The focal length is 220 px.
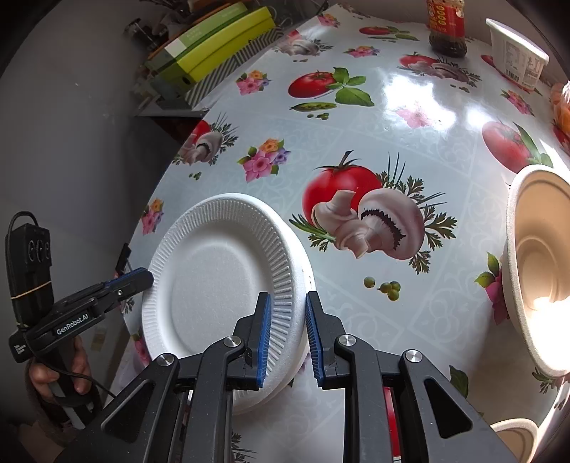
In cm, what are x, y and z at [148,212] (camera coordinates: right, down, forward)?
(-20.0, -4.4, 27.7)

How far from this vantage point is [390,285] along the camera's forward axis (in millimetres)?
130

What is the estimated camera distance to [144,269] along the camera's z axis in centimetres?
17.9

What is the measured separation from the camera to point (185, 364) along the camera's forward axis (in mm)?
68

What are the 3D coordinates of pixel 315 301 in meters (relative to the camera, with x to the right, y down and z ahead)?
(0.016, 0.030, 0.109)

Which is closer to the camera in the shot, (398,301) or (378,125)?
(398,301)

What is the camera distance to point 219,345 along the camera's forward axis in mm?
76

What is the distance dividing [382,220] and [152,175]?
111.3 centimetres

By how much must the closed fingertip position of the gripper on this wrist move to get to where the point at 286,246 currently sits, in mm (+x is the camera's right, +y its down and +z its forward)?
(0, -34, 2)

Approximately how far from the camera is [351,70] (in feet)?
0.70

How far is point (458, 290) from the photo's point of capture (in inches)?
4.26

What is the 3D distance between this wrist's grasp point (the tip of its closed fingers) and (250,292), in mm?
31

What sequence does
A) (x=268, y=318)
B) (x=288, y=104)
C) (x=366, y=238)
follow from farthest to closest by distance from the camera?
(x=288, y=104) → (x=366, y=238) → (x=268, y=318)

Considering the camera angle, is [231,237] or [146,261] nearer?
[231,237]

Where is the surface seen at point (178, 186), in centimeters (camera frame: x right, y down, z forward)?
(-14.3, -7.6, 26.5)

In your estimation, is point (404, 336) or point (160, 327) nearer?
point (404, 336)

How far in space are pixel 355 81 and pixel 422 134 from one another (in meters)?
0.12

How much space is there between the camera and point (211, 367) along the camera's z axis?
0.06 metres

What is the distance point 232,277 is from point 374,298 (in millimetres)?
101

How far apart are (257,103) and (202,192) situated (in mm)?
148

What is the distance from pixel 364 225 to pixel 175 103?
19.02 inches

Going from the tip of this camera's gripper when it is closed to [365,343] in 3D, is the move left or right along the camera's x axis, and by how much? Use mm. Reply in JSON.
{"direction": "right", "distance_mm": 30}

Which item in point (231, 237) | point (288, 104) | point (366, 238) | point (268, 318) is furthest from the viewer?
point (288, 104)

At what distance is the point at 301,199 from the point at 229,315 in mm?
108

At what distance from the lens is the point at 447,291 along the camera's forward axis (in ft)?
0.37

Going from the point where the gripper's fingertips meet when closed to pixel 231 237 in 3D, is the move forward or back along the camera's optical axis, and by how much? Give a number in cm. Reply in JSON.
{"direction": "forward", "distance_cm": 3.8}

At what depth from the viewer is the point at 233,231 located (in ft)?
0.55
